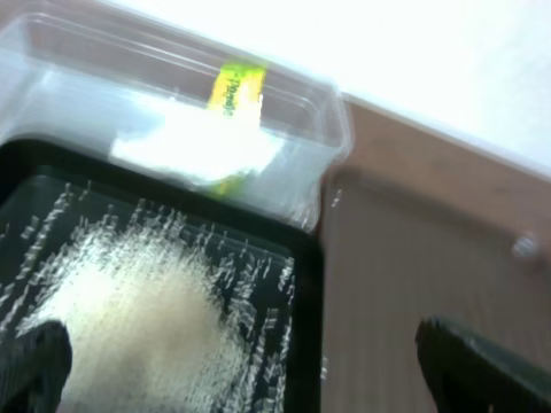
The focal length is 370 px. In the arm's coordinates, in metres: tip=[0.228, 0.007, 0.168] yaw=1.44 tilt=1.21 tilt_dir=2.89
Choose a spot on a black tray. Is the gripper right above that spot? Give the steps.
Black tray: at (10, 191)
Going straight down, the gripper lands: below the image
Error right in the image ≈ -0.139 m
Error up in the image ≈ 0.171 m
Image right, in the arm's axes = (cos(yaw), sin(yaw)) = (cos(1.44), sin(1.44)) = (0.130, 0.991)
Image up, in the arm's axes = (-sin(yaw), cos(yaw)) = (-0.991, 0.130)
Move = error right · image right + error up · image up = -0.139 · (0.130, 0.991) + 0.171 · (-0.991, 0.130) = (-0.188, -0.116) m
Target = tip + move = (0.228, 0.007) + (-0.188, -0.116) = (0.040, -0.109) m
Distance to move = √((-0.188)² + (-0.116)²) = 0.221 m
Lined up (within 0.02 m)? 0.221 ≥ 0.02, so no
